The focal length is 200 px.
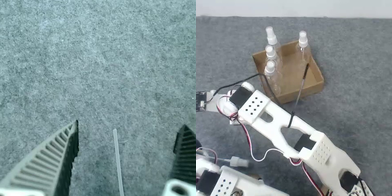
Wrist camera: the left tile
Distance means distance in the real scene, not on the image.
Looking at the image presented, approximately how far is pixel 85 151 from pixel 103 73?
0.238 ft

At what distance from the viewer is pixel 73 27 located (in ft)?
0.657

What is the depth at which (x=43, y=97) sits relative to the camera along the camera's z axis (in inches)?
7.05

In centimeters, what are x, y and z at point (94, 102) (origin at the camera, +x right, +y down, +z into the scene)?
(-0.3, 0.4, 17.8)

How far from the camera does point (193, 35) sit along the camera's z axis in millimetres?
207

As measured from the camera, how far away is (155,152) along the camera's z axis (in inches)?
6.63

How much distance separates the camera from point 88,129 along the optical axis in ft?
0.560

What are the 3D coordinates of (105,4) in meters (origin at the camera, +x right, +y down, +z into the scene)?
(0.008, -0.098, 0.211)

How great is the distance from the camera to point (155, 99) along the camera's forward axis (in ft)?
0.603

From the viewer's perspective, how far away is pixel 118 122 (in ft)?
0.571

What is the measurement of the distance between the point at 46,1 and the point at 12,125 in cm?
12.8

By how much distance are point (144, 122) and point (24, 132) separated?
103 mm

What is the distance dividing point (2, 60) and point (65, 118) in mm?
80

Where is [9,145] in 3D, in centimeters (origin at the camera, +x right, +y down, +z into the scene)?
(-7.3, 3.9, 16.6)

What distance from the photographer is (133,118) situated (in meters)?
0.176

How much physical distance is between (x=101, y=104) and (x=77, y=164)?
55mm

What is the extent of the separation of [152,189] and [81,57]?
5.15 inches

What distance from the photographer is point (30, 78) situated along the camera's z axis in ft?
0.601
